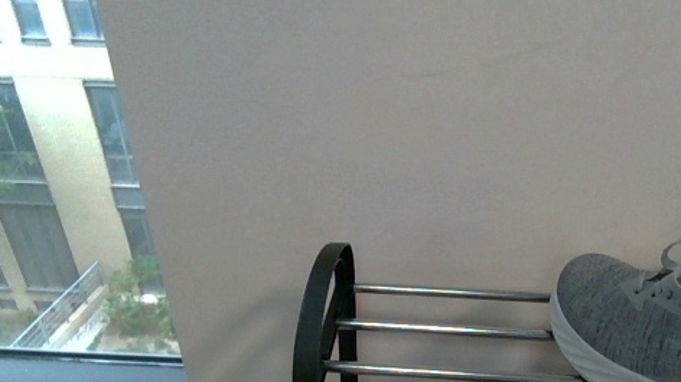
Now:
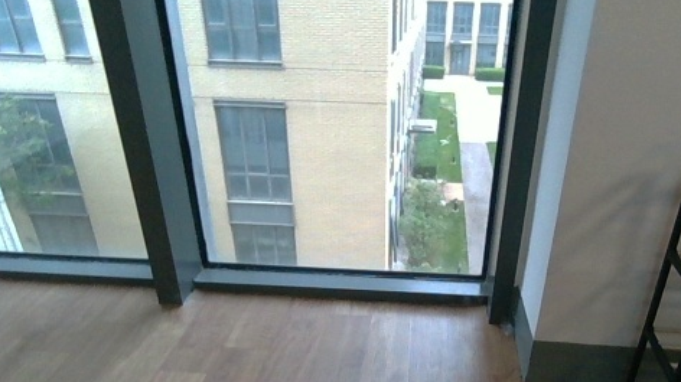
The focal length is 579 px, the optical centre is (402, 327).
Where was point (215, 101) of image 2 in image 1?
hidden
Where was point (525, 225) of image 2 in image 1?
hidden
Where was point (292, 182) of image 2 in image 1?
hidden
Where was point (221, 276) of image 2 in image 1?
hidden
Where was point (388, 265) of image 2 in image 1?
hidden
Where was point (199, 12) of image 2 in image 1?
out of view
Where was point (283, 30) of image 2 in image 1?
hidden
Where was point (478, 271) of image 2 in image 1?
hidden
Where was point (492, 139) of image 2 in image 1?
hidden
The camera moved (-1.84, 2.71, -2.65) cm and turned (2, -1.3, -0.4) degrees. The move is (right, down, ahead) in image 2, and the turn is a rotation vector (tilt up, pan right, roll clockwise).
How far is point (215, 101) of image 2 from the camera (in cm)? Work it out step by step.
In image 1: hidden, so can't triangulate
Depth ≈ 118.3 cm
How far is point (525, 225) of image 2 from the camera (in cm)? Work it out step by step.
In image 1: hidden, so can't triangulate
Depth ≈ 107.6 cm
